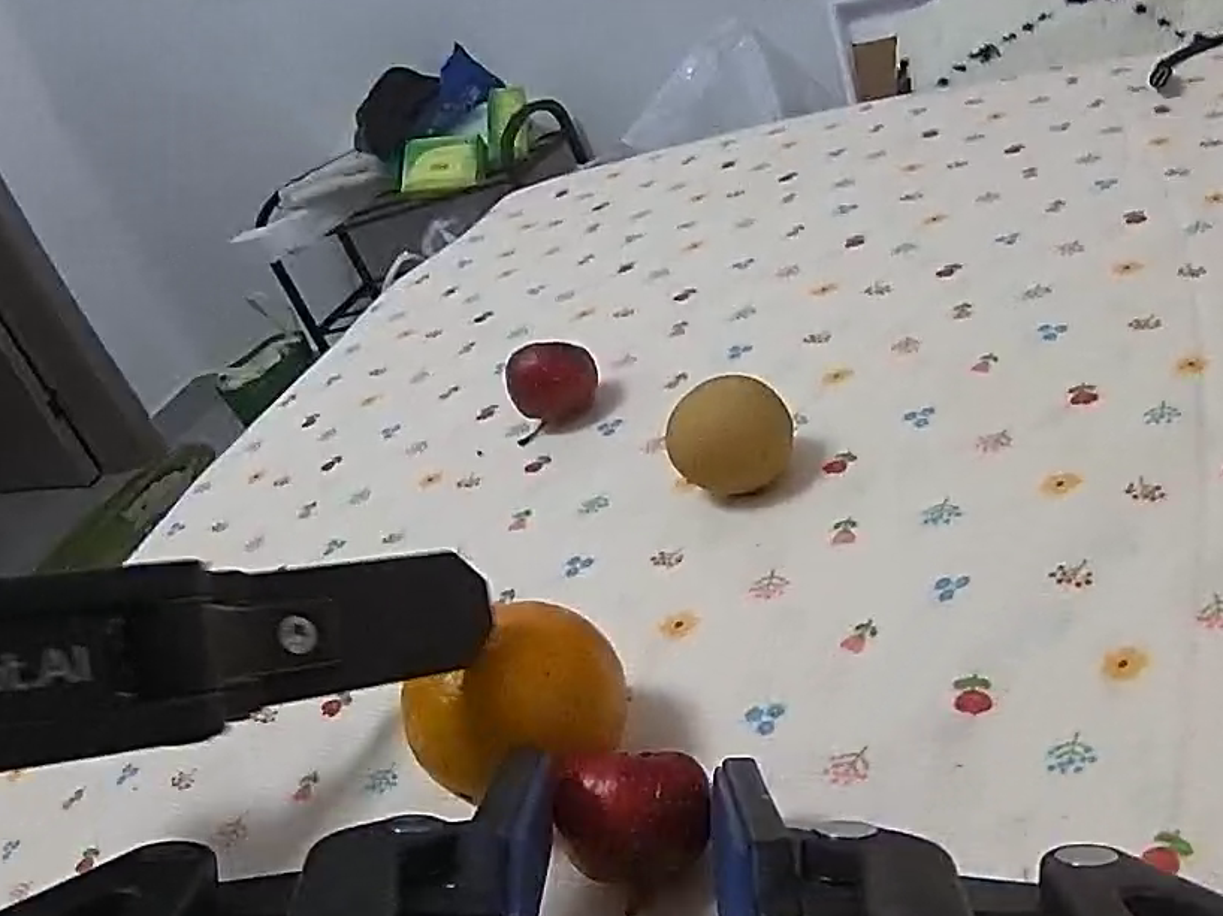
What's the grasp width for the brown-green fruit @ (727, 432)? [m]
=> 0.027 m
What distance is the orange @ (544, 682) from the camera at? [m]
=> 0.176 m
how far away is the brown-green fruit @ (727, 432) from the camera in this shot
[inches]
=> 9.3 in
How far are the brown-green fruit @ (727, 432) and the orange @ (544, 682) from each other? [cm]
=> 8.2 cm
